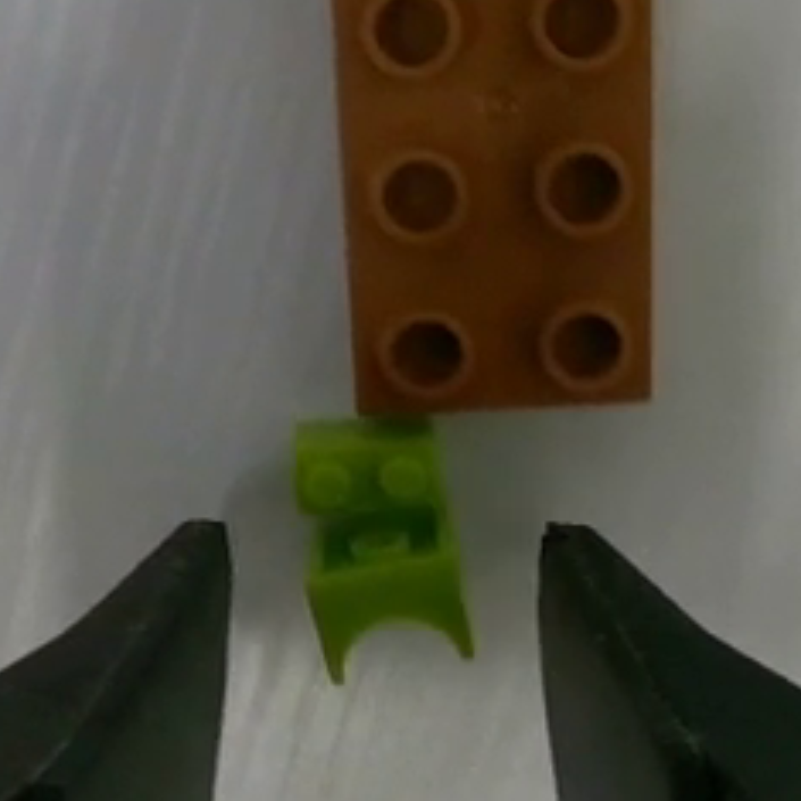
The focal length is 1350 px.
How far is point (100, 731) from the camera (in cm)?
9.0
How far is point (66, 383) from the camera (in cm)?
14.8
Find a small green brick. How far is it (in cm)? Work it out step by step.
Location: (380, 547)
Edge pixels: (359, 421), (391, 627)
Span in pixels = sqrt((391 - 359)^2 + (627 - 421)^2) = 208 px
Real span: about 2.2 cm
Depth = focal length * real span / span in pixels = 1350 * 2.2 / 208 = 14.3 cm
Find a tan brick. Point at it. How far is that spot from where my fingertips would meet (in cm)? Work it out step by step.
Where the fingertips would meet: at (377, 570), depth: about 14.9 cm
Tan brick: at (485, 86), depth: about 13.1 cm
Forward = object depth - fingertip depth = 13.1 - 14.9 = -1.8 cm
Right of the fingertips: about 1.1 cm
Down from the fingertips: about -5.0 cm
Straight-line distance = sqrt(forward^2 + right^2 + down^2) = sqrt((-1.8)^2 + 1.1^2 + (-5.0)^2) = 5.4 cm
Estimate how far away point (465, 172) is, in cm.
13.3
